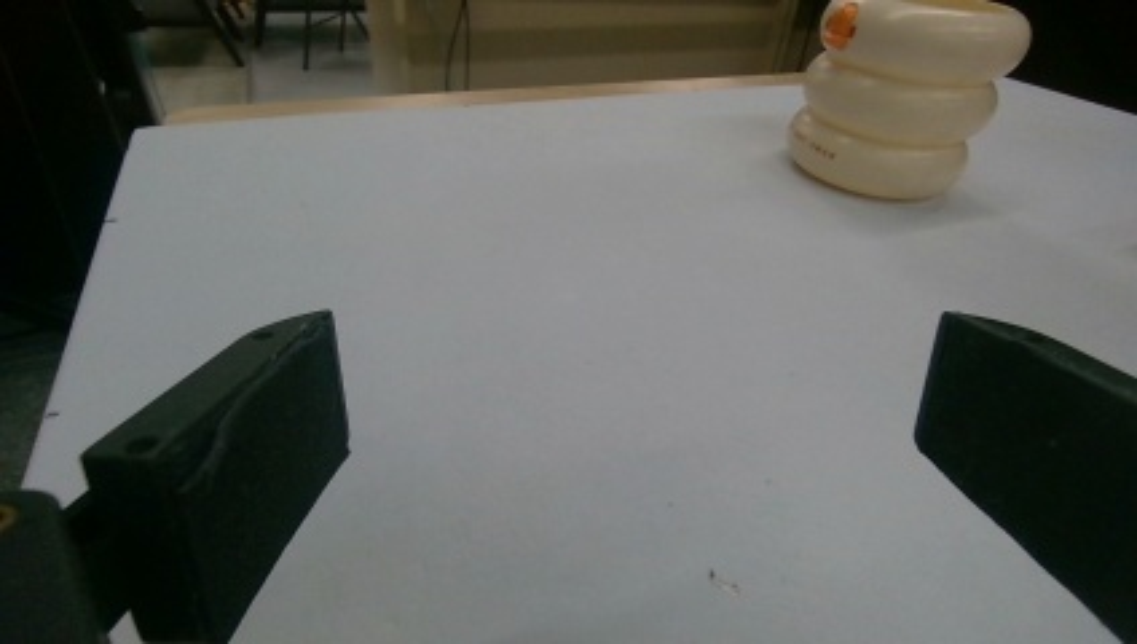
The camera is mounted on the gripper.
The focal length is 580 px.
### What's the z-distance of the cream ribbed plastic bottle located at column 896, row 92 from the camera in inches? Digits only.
11.8

